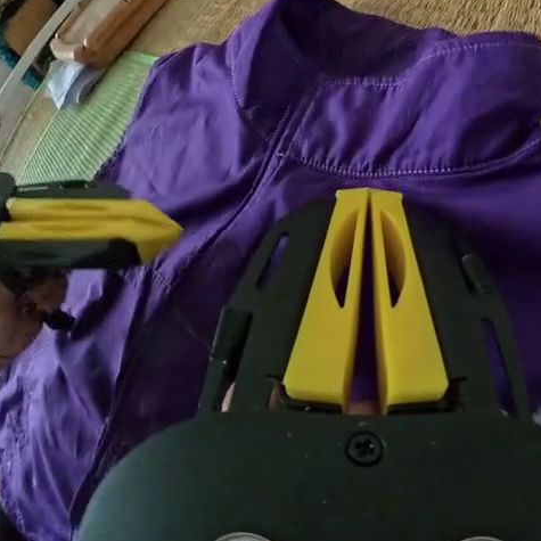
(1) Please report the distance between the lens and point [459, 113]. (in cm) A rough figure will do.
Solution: 14 cm from the camera.
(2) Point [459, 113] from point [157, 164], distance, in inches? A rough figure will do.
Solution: Somewhere around 11 in.
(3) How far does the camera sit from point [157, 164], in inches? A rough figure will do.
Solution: Close to 12 in.
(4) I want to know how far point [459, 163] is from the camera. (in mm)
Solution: Roughly 146 mm.
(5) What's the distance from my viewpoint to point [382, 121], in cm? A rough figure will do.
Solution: It's about 18 cm away.
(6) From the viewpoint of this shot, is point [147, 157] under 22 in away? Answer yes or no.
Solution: yes
